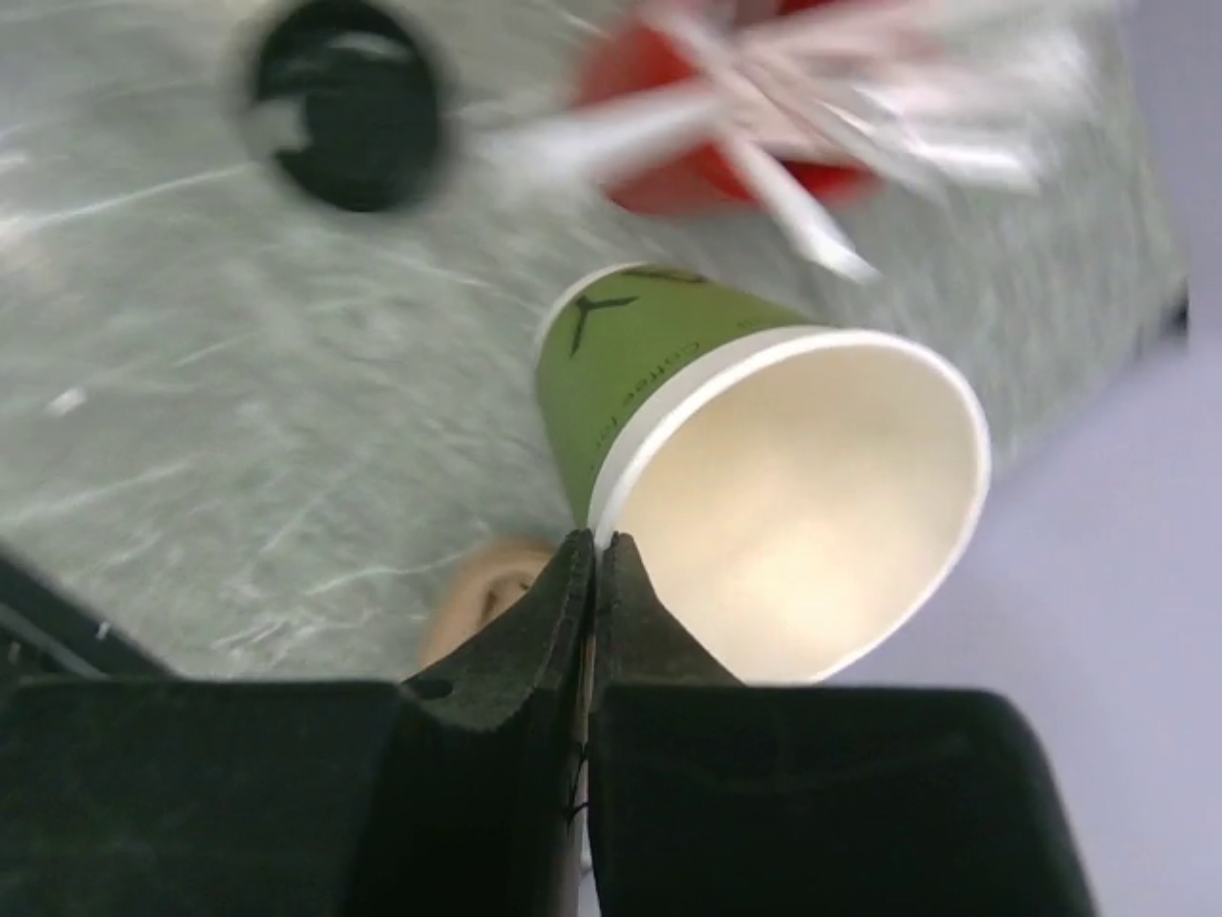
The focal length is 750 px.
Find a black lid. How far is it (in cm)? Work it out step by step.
Pixel: (340, 77)
Opposite edges: (251, 106), (440, 106)
Span in the image = 440 - 251 = 189 px
Real span: about 8.6 cm
Distance from the camera = focal length * real span / span in the image = 750 * 8.6 / 189 = 34.1 cm
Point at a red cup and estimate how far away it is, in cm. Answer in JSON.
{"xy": [638, 58], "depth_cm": 31.1}
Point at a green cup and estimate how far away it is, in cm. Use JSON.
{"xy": [791, 467], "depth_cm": 19.4}
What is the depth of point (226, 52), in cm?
34.2
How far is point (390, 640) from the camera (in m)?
0.441
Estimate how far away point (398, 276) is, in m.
0.392
